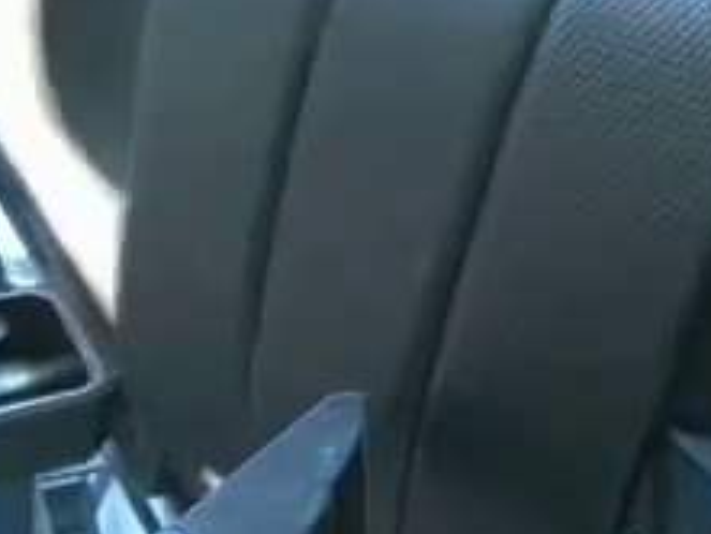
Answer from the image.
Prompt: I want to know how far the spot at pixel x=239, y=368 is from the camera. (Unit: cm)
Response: 15 cm.

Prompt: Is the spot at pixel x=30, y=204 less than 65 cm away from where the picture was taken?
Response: Yes.

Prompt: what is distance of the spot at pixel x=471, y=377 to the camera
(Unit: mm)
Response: 115 mm.

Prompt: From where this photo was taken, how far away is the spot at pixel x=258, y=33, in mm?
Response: 133 mm.

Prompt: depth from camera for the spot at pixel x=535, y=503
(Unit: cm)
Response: 11 cm.

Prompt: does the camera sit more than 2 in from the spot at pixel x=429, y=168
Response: Yes.

